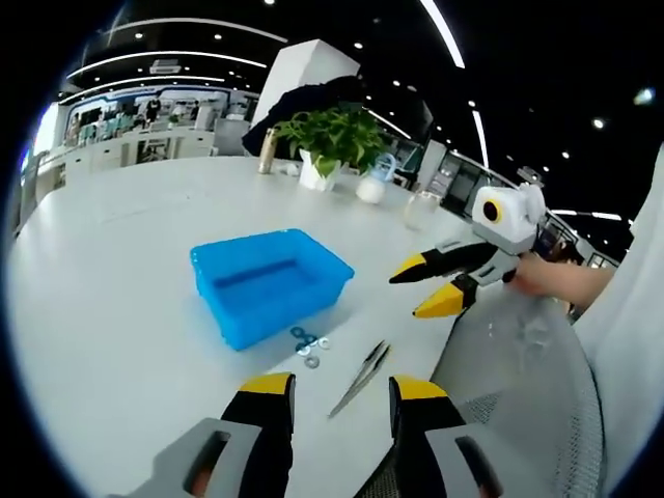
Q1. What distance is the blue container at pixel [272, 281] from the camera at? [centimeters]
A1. 29 cm

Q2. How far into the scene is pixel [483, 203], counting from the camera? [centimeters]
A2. 20 cm

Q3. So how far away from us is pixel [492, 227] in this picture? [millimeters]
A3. 203 mm

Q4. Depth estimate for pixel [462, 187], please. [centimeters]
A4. 485 cm

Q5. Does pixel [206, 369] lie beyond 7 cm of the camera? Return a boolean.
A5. True

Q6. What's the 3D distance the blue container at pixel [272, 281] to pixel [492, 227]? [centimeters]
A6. 29 cm

